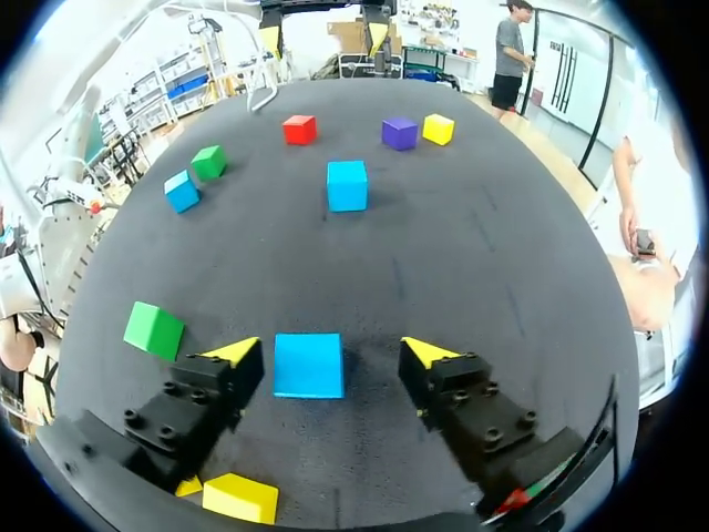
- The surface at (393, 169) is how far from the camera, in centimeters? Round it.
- Roughly 22 cm
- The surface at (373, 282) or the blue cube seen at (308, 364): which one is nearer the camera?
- The blue cube seen at (308, 364)
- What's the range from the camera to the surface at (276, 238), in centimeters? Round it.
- Roughly 18 cm
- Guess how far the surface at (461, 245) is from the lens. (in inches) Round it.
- Roughly 6 in
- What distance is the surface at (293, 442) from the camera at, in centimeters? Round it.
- Roughly 9 cm
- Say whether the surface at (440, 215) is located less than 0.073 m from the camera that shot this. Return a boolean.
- False
